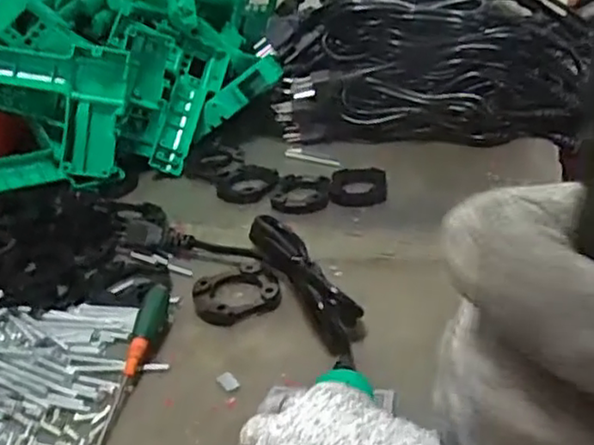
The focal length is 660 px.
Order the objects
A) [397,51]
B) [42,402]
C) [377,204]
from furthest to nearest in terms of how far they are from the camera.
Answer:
1. [397,51]
2. [377,204]
3. [42,402]

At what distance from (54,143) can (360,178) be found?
285 mm

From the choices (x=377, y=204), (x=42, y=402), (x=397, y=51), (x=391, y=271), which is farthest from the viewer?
(x=397, y=51)

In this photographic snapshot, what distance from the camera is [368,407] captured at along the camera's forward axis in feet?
0.781

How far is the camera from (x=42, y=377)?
0.396 m

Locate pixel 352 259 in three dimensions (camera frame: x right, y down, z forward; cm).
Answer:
(4.2, 2.7, 48.8)

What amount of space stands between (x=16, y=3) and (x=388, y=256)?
1.383ft

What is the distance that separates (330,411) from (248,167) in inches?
16.42

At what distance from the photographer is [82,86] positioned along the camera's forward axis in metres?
0.618

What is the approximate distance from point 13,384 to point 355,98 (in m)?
0.426

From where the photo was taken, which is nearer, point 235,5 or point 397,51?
point 397,51

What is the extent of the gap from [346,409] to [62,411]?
208 millimetres

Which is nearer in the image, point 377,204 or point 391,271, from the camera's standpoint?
point 391,271

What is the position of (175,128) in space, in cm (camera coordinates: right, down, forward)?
(-12.1, -9.5, 67.7)

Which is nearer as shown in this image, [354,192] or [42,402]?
[42,402]

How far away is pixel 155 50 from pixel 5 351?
1.119ft

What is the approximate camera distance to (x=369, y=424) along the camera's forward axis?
230 millimetres

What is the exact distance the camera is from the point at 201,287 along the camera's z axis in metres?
0.457

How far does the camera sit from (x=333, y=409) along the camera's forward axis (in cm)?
23.7

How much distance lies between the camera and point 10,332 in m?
0.420

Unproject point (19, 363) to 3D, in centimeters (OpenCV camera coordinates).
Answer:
(-16.6, 8.5, 40.2)

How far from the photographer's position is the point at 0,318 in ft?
1.399

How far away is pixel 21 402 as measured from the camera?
38.2 cm
